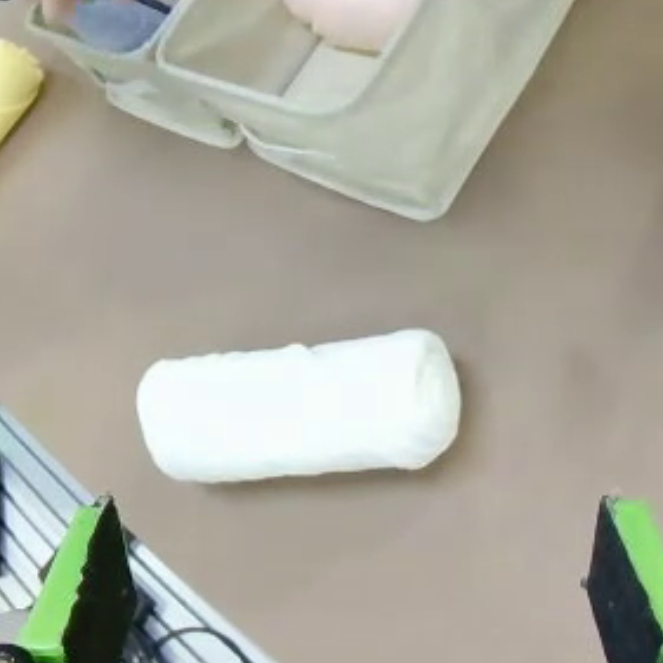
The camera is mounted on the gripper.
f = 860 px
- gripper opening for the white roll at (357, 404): 8.1 centimetres.
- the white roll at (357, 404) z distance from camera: 51.0 centimetres.
